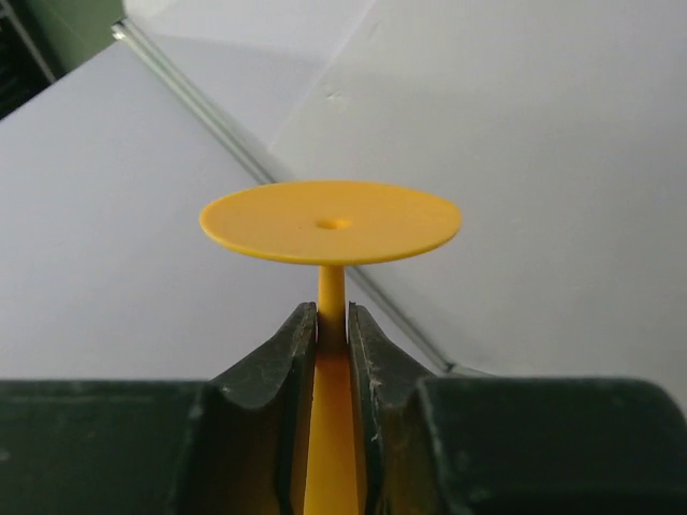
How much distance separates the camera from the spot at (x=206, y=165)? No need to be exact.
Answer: 80 centimeters.
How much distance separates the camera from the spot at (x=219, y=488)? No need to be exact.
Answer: 4 centimeters.
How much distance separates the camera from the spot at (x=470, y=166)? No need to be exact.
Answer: 42 centimeters.
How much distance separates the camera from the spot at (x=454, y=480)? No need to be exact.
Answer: 3 centimeters.
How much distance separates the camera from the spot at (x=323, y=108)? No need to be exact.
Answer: 53 centimeters.
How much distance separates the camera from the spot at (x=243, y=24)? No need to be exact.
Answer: 52 centimeters.
